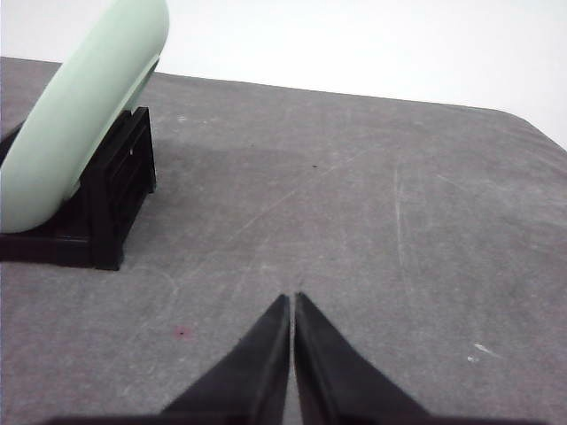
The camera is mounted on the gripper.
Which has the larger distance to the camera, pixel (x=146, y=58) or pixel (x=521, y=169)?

pixel (x=521, y=169)

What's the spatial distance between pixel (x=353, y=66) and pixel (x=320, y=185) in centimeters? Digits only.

32.6

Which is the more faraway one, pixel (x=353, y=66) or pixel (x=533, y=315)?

pixel (x=353, y=66)

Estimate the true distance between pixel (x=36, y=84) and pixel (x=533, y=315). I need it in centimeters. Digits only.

65.5

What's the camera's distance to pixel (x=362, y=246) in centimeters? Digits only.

33.8

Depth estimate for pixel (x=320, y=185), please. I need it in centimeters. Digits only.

41.8

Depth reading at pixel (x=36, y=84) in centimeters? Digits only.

56.8

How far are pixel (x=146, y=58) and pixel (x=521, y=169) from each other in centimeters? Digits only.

45.9

